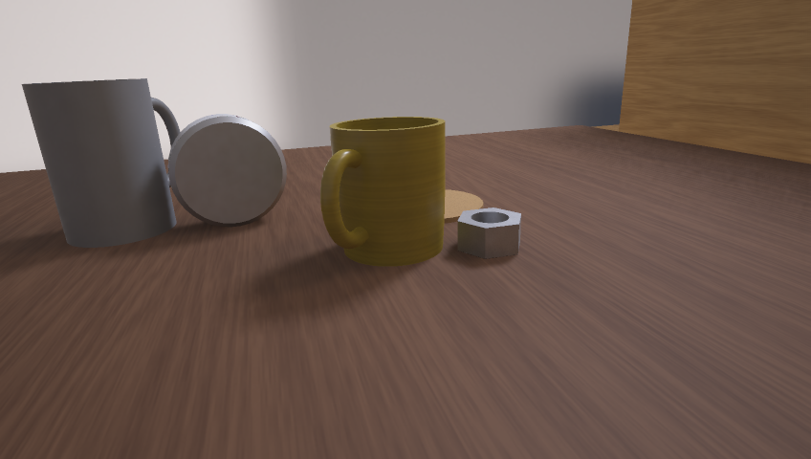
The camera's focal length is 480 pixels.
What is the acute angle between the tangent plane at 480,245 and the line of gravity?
Around 0 degrees.
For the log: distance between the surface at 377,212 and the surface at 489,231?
Around 6.9 cm.
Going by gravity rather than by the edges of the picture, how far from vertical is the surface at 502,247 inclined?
Around 0 degrees.
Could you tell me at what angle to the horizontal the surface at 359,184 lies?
Around 89 degrees.
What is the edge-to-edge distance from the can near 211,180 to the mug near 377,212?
Around 7.7 cm.
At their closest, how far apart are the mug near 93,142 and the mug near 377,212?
Around 15.0 cm.
